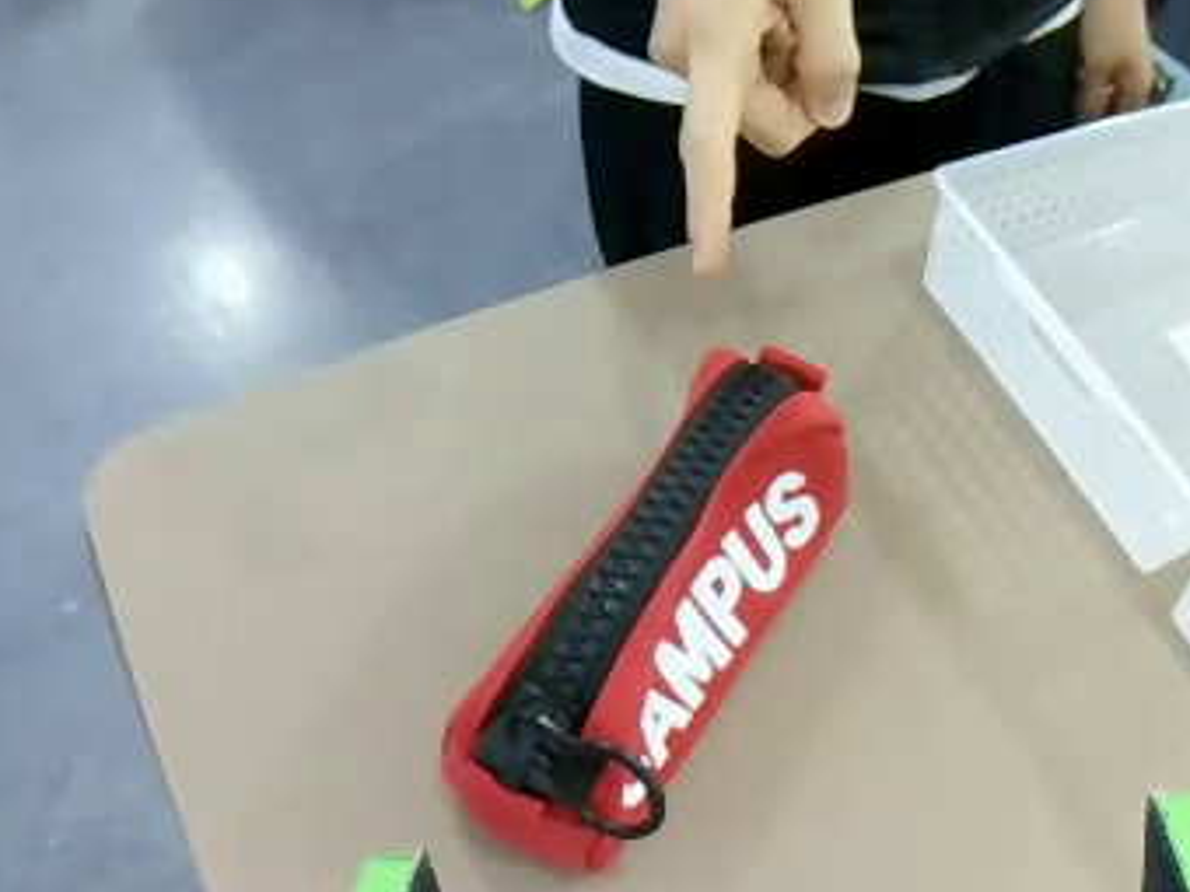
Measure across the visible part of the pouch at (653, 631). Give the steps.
Real size ≈ 21.4 cm
Endpoints: (505, 841), (827, 387)
Apparent size = √((827 - 505)² + (841 - 387)²) = 557 px
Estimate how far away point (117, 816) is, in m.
1.32
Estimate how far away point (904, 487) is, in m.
0.58
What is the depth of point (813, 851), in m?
0.48
